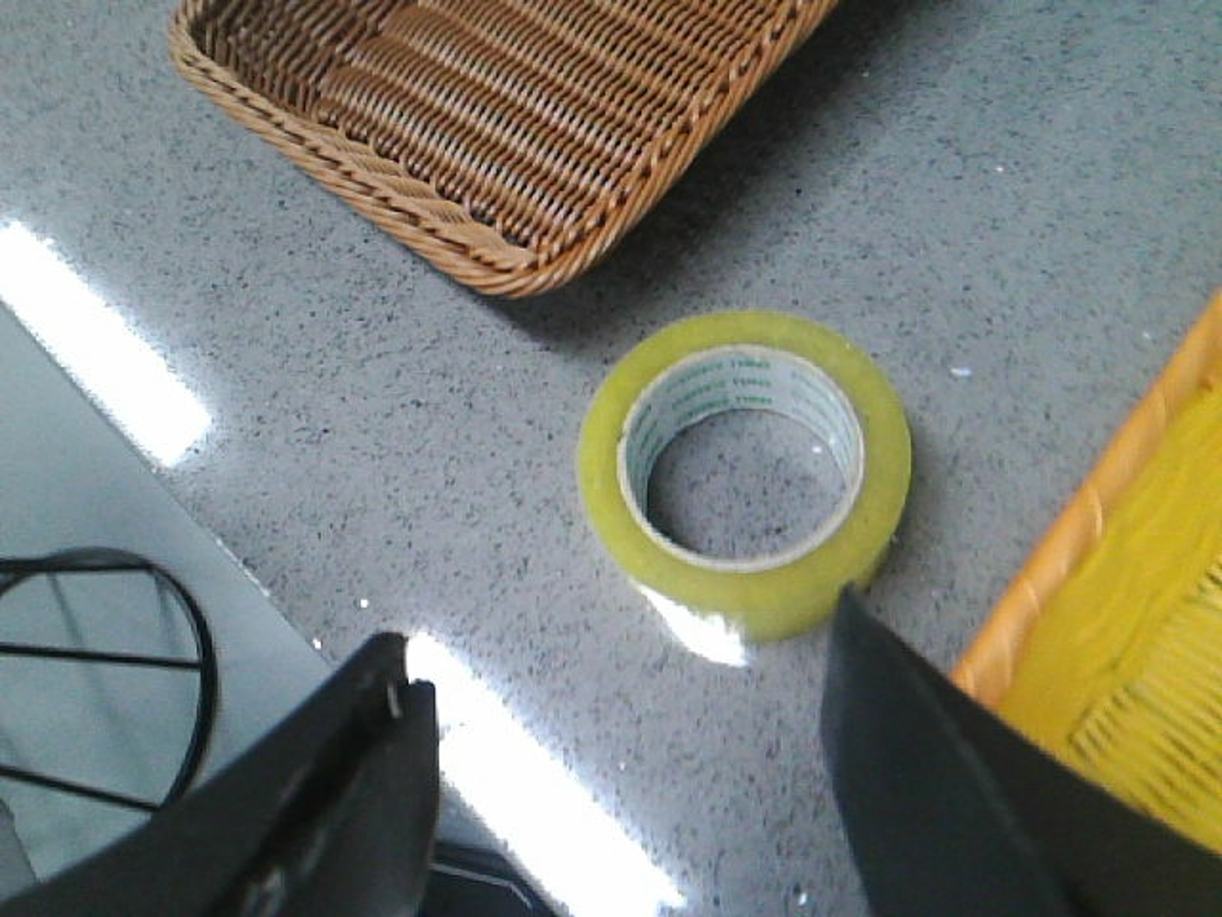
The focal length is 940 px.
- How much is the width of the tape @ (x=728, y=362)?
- 4.3 inches.
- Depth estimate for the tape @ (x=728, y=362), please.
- 13.2 inches.
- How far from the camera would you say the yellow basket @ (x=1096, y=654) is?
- 10.8 inches.
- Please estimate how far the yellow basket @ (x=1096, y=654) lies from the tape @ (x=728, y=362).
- 5.8 inches.
